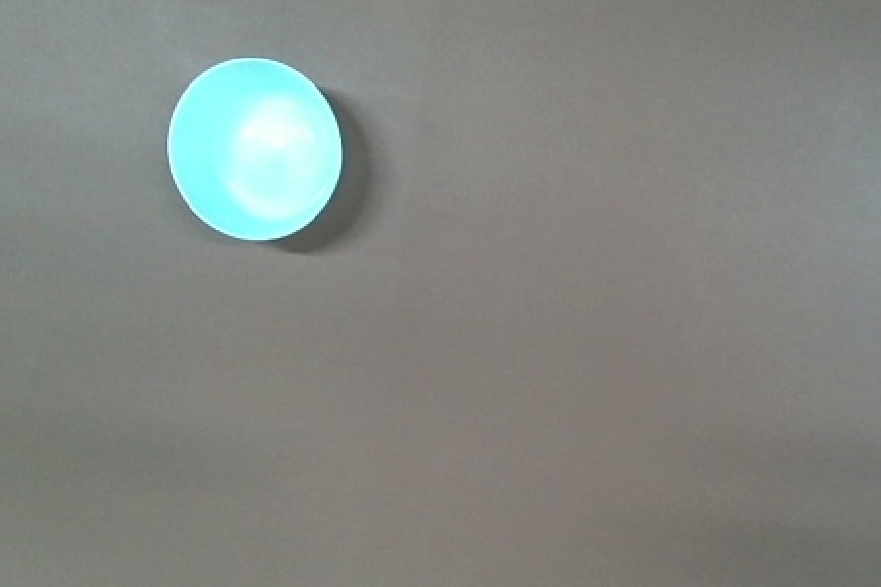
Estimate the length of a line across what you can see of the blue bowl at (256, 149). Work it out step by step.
Actual size ~ 12.2 cm
Opposite edges: (255, 58), (255, 240)
Apparent size = 240 - 58 = 182 px
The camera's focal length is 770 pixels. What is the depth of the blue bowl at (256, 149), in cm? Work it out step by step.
Distance = focal length * actual size / apparent size = 770 * 12.2 / 182 = 51.6 cm
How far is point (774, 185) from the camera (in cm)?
54.2
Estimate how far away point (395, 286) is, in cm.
56.6
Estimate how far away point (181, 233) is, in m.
0.569
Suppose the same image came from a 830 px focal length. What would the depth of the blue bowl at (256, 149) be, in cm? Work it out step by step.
Distance = focal length * actual size / apparent size = 830 * 12.2 / 182 = 55.6 cm
